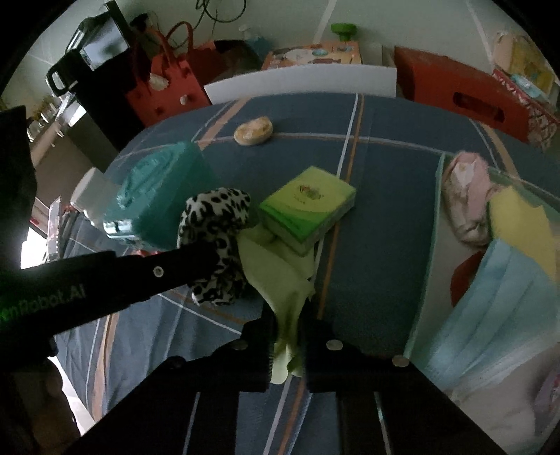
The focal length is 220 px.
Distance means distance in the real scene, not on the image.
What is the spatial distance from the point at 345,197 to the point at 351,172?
2.06 inches

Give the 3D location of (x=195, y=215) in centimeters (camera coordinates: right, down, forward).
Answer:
(-4.4, -1.6, 10.1)

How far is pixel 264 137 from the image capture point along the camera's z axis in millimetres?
228

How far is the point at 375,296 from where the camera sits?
0.13 meters

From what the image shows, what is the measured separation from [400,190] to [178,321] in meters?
0.22

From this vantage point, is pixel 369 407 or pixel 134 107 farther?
pixel 134 107

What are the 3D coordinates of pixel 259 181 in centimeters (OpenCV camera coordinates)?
(-2.4, -6.5, 20.6)

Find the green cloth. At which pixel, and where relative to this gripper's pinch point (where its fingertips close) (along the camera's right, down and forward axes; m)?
(276, 276), offset (-0.005, -0.021, -0.014)

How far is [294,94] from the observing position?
299 mm

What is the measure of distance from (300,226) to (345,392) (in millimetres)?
105

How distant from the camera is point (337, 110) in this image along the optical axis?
0.804 ft

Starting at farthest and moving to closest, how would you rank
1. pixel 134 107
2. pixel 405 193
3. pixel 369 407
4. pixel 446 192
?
pixel 134 107 > pixel 405 193 > pixel 446 192 > pixel 369 407

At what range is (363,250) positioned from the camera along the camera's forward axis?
14.9 centimetres

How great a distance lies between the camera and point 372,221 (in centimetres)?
15.7

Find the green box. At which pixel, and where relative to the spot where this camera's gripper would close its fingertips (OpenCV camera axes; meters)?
(307,206), offset (0.016, -0.064, 0.017)

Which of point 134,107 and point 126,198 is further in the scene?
point 134,107

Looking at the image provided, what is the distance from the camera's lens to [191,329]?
15.2 centimetres

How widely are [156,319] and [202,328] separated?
5.4 cm

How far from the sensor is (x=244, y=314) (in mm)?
149
